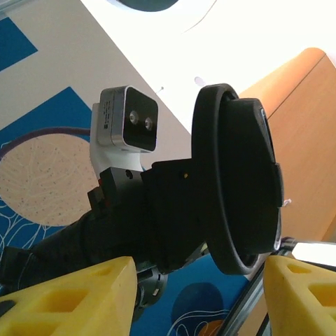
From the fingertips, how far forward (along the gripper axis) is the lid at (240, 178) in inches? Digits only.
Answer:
2
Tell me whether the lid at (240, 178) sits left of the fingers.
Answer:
No.
